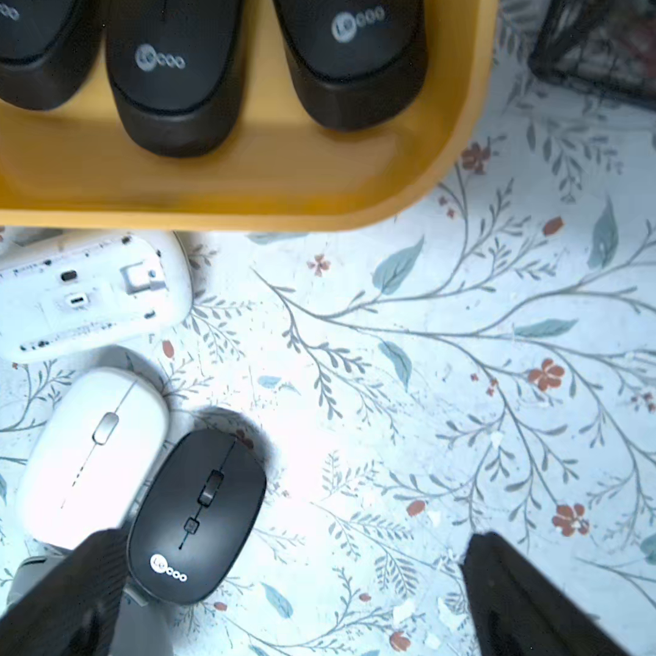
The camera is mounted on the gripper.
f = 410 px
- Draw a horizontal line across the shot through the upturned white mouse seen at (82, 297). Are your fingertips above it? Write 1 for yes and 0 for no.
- 0
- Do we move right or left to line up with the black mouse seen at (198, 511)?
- left
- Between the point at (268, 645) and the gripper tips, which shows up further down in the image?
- the point at (268, 645)
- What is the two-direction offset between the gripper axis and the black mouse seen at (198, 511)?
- left: 5.3cm, down: 9.0cm
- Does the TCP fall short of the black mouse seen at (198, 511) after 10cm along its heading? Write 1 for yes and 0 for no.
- 0
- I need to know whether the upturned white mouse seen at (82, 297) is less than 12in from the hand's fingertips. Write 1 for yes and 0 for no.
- 1
